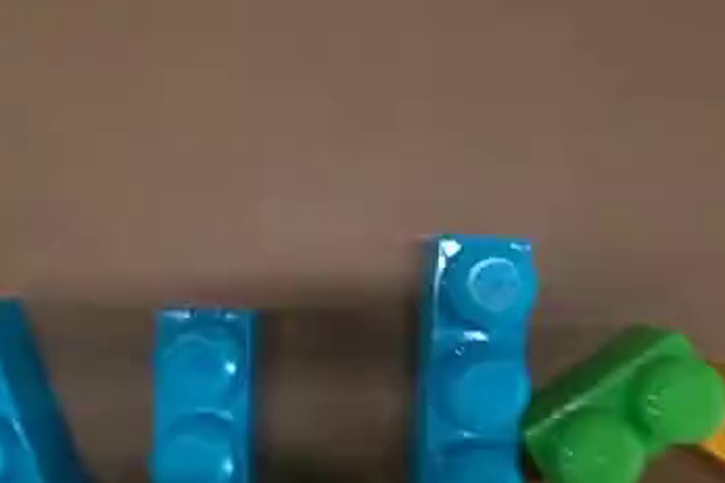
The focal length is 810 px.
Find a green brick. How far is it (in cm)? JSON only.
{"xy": [621, 410], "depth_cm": 26.0}
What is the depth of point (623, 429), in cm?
25.2
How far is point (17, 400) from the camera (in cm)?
27.3
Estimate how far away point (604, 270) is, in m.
0.302
